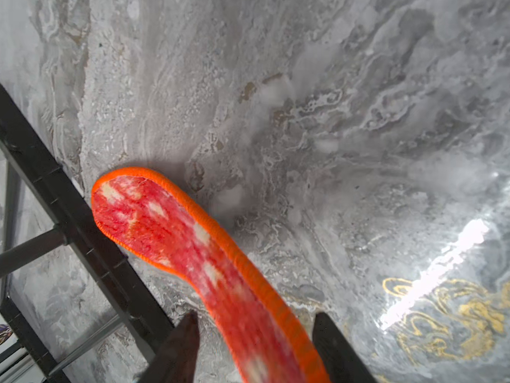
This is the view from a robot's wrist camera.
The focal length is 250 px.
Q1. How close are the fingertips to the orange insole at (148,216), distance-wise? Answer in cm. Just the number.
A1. 12.4

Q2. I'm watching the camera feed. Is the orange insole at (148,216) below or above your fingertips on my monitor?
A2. above

